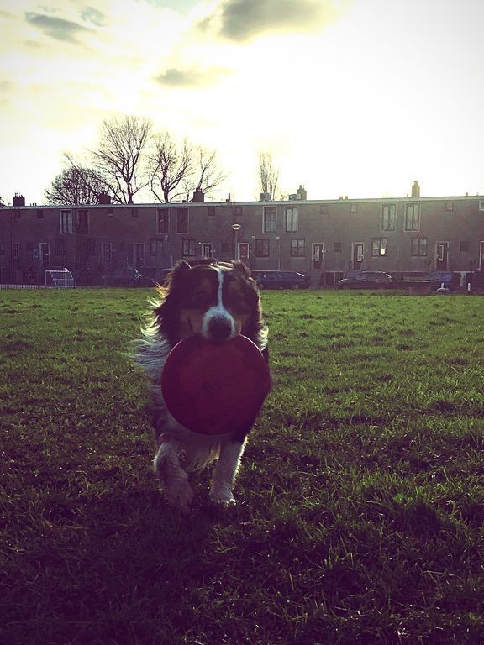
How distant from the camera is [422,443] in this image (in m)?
5.67

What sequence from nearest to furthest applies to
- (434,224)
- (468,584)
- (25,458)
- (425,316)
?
1. (468,584)
2. (25,458)
3. (425,316)
4. (434,224)

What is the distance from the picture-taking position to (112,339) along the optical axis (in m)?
13.0

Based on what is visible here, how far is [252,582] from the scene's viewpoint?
3.16 meters

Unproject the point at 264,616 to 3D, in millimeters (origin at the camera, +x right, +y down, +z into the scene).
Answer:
(100, 1335, 2844)

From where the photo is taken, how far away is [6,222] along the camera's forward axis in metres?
65.7

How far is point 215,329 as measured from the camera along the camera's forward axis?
4395 millimetres

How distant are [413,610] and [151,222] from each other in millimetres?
63396

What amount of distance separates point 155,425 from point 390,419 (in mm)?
2834

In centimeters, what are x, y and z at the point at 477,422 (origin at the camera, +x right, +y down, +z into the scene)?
(228, 97, 625)

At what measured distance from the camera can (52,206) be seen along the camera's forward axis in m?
65.9

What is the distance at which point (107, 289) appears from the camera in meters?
37.1

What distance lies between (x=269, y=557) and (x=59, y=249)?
64.9m

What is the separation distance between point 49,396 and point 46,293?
23172 millimetres

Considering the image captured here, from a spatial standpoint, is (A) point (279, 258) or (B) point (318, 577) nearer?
(B) point (318, 577)

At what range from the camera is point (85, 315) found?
18.0 m

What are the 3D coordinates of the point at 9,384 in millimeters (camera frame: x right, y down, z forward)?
(-2965, 802, 8419)

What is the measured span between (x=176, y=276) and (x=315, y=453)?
1816mm

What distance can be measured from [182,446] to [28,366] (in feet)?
19.4

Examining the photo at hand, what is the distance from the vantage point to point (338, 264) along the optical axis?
2417 inches

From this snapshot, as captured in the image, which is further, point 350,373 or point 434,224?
point 434,224

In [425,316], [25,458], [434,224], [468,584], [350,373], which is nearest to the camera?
[468,584]
